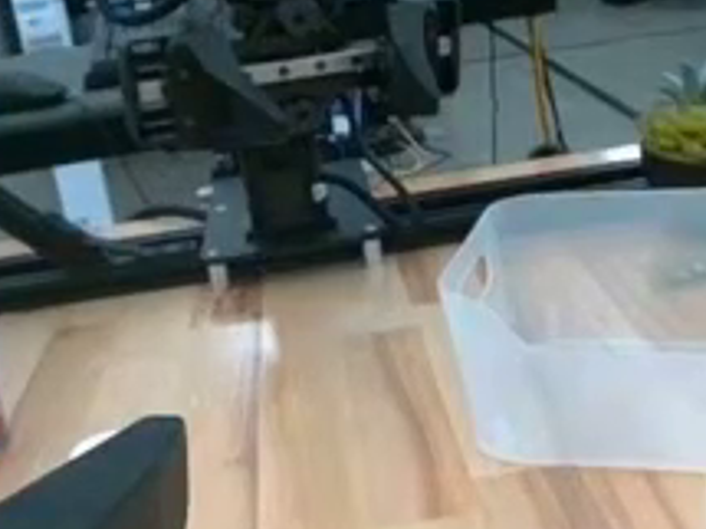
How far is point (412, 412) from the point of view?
1.742 feet

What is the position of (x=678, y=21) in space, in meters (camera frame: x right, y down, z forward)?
(1.734, -1.294, 5.704)

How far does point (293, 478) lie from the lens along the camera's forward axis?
48.5cm

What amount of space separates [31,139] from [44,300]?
40.1 centimetres

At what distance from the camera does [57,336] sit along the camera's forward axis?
27.13 inches

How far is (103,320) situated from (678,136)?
1.290ft

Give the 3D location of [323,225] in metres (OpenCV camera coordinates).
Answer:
(-0.020, -0.027, 0.751)

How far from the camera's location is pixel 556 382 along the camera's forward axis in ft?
1.450

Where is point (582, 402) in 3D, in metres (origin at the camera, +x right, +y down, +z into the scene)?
(0.095, 0.057, 0.442)

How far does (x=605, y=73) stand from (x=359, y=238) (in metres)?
4.428

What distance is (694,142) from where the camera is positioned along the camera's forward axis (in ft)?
2.221

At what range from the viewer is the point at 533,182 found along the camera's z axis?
808 mm

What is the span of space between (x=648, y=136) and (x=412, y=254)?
0.177 metres

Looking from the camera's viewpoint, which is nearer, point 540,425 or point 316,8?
point 540,425

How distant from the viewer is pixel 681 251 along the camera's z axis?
0.544 m

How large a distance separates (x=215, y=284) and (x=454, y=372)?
236mm

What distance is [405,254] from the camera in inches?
29.57

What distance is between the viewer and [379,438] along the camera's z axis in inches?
20.10

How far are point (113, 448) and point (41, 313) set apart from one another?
66.6 centimetres
